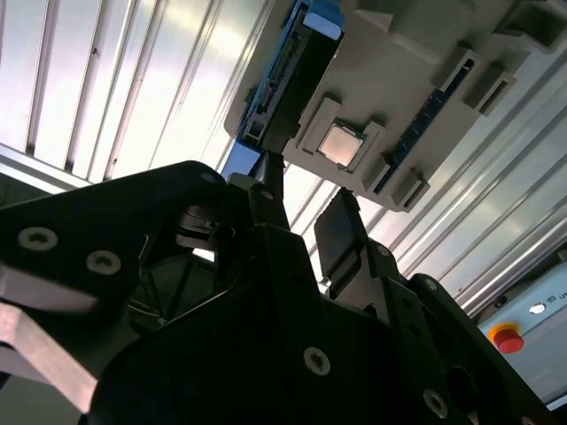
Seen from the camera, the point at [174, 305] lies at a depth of 1.386 m.
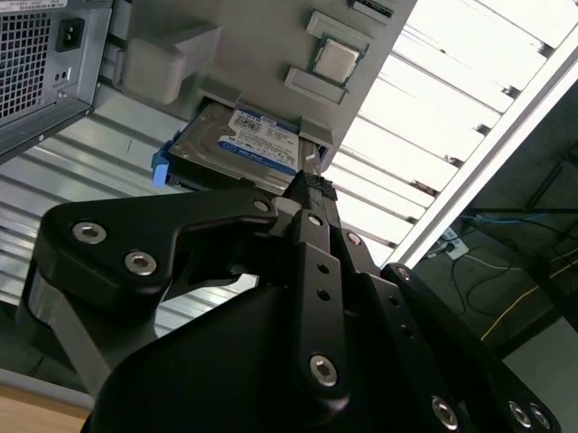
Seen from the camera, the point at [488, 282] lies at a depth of 1.511 m.
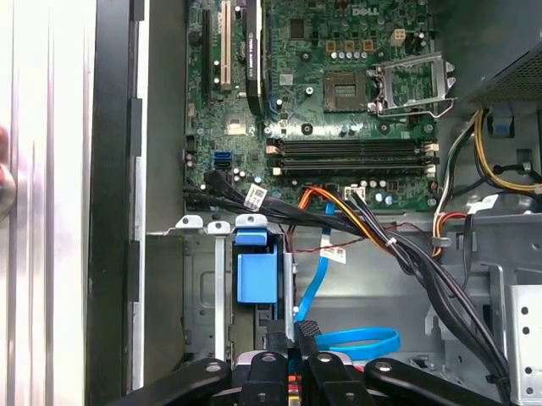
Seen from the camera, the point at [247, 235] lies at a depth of 0.179 m.
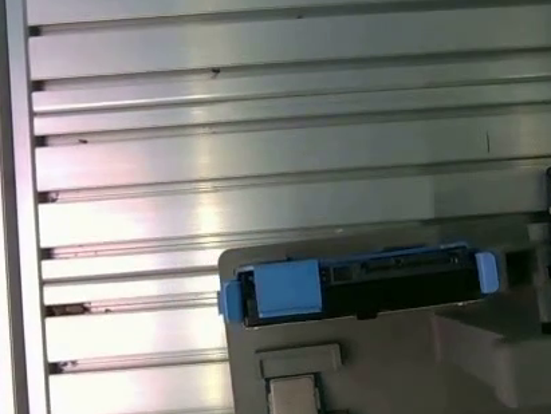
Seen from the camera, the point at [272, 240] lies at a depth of 0.376 m.
